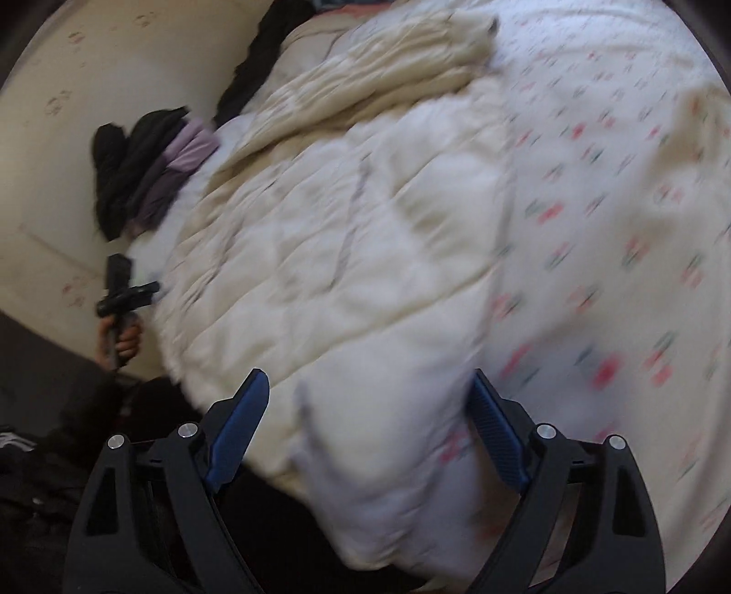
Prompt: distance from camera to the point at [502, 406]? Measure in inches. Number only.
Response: 3.3

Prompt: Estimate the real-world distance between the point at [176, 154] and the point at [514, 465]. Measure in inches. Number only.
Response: 30.1

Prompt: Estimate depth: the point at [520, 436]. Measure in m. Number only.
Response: 0.069

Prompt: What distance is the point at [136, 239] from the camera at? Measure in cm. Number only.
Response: 58.1

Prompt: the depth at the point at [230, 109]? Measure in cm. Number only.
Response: 71.8

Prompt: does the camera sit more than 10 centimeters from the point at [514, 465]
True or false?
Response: false

